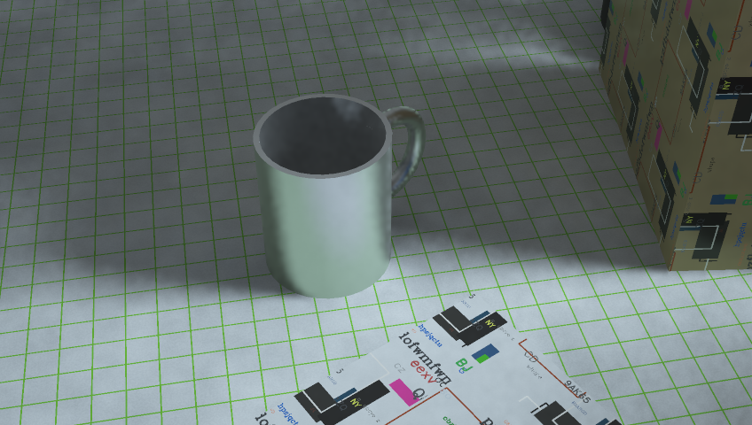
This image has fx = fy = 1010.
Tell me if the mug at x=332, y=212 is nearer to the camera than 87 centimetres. Yes
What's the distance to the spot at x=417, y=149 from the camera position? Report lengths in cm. 55.4 centimetres
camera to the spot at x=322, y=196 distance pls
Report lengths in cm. 47.9 centimetres
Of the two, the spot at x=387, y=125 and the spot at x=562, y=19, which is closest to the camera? The spot at x=387, y=125
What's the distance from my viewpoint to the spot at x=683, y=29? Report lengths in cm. 50.6 centimetres
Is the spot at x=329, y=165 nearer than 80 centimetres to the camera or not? Yes
